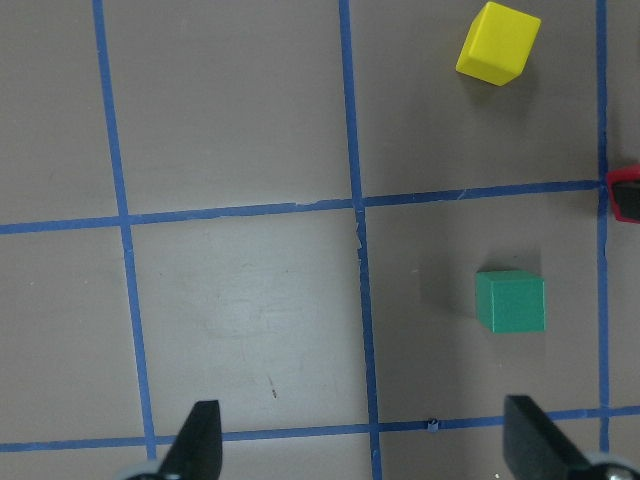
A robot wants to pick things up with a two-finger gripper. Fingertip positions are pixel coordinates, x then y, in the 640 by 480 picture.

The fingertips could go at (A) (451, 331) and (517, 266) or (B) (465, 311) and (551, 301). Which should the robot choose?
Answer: B

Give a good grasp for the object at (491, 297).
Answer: [[465, 301], [549, 282]]

